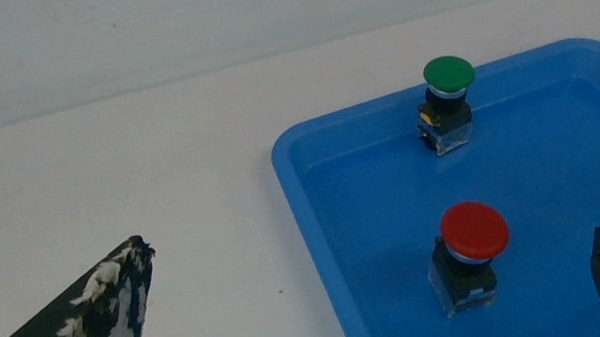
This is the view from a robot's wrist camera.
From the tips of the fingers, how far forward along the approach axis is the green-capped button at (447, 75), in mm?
287 millimetres

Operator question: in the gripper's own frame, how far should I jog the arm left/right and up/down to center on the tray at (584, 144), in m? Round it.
right: 0.20 metres; down: 0.16 metres

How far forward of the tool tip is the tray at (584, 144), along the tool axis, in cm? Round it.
29 centimetres

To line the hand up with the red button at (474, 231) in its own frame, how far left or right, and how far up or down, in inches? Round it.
right: 3 inches; down: 5 inches

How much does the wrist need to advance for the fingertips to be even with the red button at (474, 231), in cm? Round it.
15 centimetres

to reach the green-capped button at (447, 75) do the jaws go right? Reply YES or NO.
YES

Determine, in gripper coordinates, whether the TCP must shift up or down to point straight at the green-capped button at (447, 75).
down

